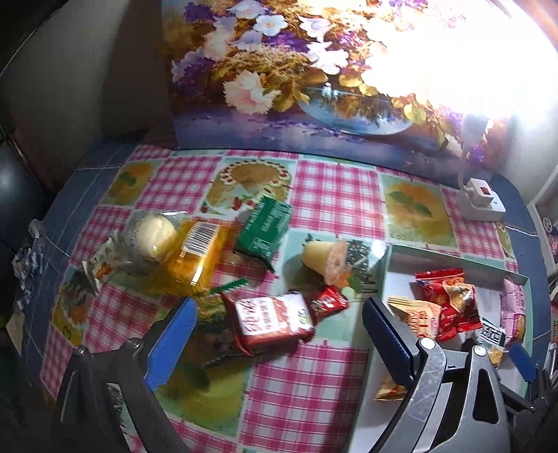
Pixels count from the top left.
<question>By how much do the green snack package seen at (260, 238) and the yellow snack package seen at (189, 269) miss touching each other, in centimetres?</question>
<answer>1.3cm.</answer>
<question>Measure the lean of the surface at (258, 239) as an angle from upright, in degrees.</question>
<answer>87 deg.</answer>
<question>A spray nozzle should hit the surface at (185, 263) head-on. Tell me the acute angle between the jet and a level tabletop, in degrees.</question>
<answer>74 deg.</answer>
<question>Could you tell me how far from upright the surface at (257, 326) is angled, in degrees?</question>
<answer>60 deg.</answer>
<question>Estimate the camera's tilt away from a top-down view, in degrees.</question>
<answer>33 deg.</answer>
